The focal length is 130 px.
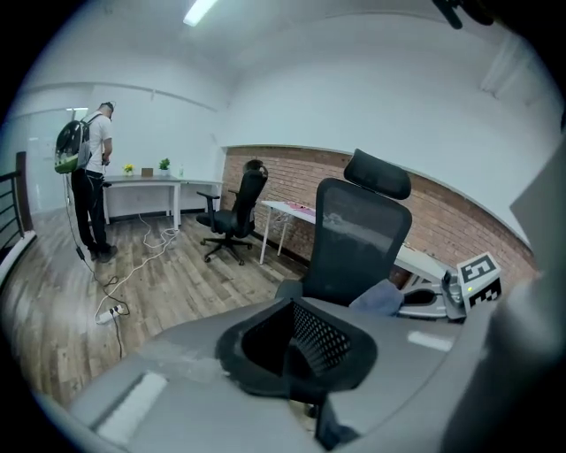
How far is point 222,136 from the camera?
6.718 feet

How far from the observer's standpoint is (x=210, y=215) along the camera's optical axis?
44.84 inches

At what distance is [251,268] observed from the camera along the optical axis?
1.42 meters

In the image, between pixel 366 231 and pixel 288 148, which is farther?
pixel 288 148

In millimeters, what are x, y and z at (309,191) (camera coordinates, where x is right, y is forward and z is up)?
(264, 1514, 495)

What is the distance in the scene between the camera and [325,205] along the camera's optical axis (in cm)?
54.7

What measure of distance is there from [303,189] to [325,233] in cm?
112.5

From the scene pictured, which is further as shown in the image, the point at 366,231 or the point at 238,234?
the point at 238,234

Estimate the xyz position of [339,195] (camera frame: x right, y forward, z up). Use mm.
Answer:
(222, 541, 166)

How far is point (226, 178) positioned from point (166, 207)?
1.25 m

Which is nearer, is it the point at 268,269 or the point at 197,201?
the point at 268,269

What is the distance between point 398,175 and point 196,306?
1.48 metres

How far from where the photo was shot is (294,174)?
1576 millimetres

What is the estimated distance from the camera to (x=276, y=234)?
1905 millimetres

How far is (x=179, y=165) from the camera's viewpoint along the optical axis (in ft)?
5.13

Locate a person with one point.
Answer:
(87,178)

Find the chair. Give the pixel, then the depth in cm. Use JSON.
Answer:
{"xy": [355, 239], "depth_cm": 55.3}

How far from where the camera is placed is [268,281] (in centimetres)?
129.7

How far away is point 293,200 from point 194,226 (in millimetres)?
1647
